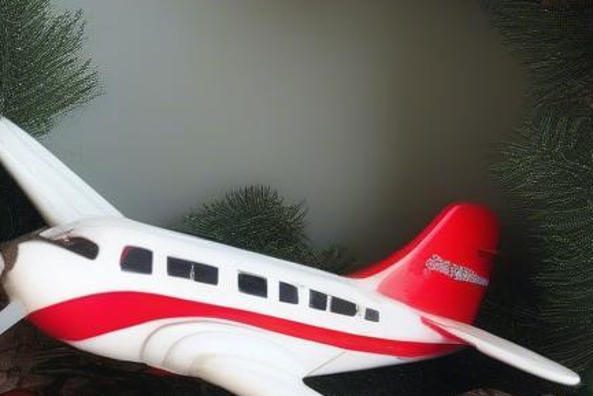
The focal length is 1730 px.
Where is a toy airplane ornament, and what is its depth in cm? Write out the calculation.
Pixel: (256, 317)
Endpoints: (13, 241), (577, 380)
Span in pixels = √((577 - 13)² + (380 - 241)²) = 581 px
Actual span ≈ 19.7 cm
Depth = focal length × actual span / span in pixels = 1730 × 19.7 / 581 = 58.7 cm
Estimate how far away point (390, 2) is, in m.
0.69
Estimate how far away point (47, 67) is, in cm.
63.8
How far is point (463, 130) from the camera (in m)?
0.69
